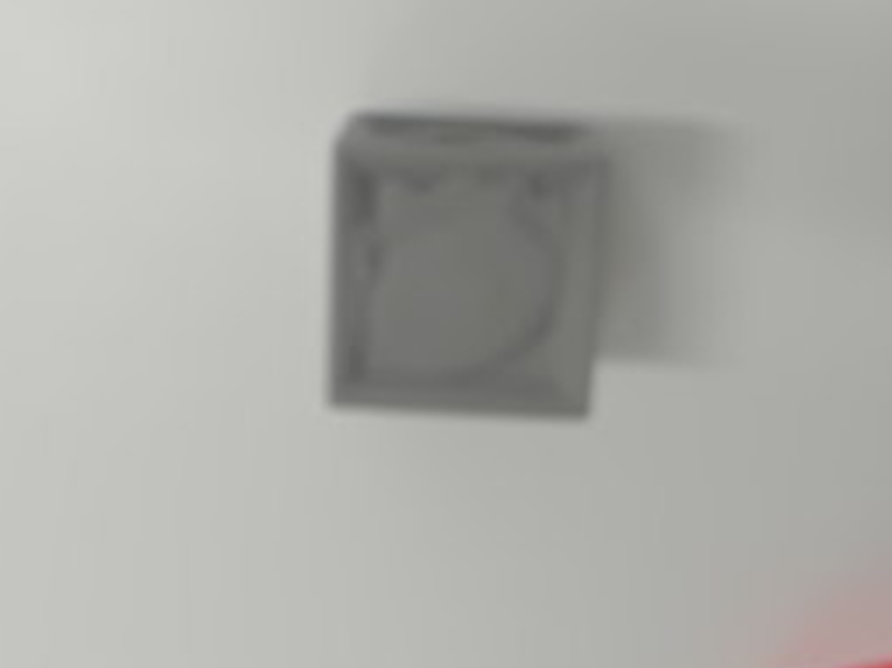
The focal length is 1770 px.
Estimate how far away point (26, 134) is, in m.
0.40
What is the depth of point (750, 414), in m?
0.41
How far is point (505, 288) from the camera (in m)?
0.35
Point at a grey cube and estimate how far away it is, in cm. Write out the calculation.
Location: (466, 257)
Endpoints: (335, 258), (600, 272)
Size in pixels = √((600 − 335)² + (272 − 258)²) = 265 px
Actual size ≈ 5.2 cm
Distance from the camera = focal length × actual size / size in pixels = 1770 × 5.2 / 265 = 34.7 cm
